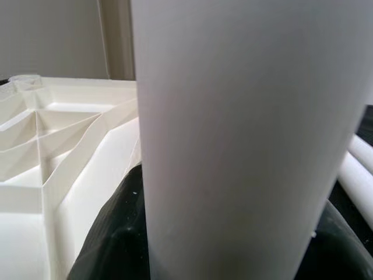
Could you estimate how far the leg at (245,140) is from the camera?
Answer: 4.8 centimetres.
Tell me how far into the scene the spot at pixel (131,189) sits, measured from the camera.
Answer: 6.7 centimetres.
What is the depth value of the spot at pixel (155,262)?
Answer: 6.1 centimetres.
Estimate the distance that separates the leg at (245,140) and the spot at pixel (208,101).
Answer: 1.1 centimetres.
The spot at pixel (250,150) — depth?
Answer: 4.9 centimetres.
How far back from the lens is the spot at pixel (208,101)?
Answer: 4.6 centimetres.
